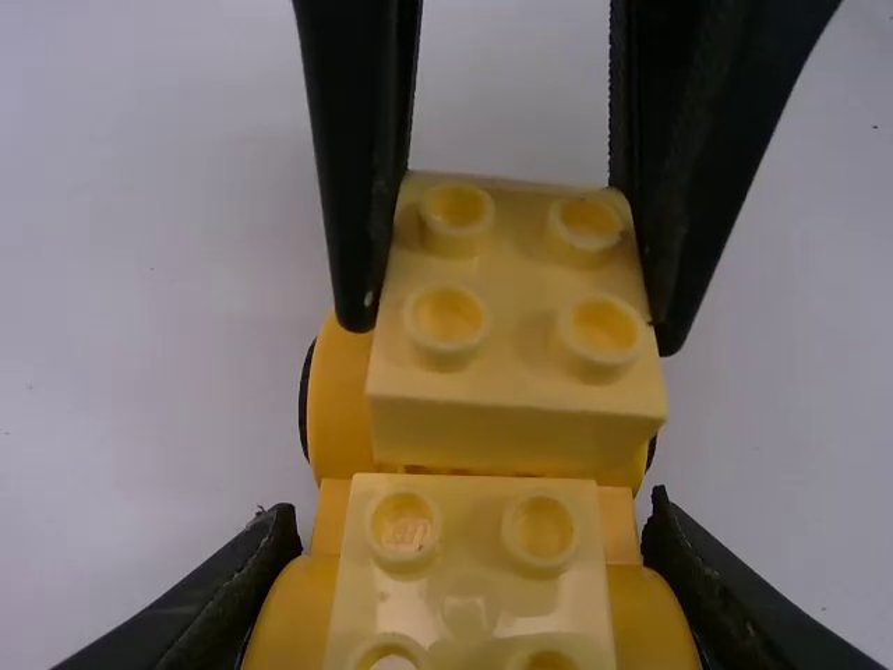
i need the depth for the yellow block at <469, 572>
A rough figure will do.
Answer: 61 millimetres
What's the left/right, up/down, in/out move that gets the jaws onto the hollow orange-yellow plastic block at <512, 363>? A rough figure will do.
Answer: Right 6 millimetres, up 44 millimetres and back 17 millimetres
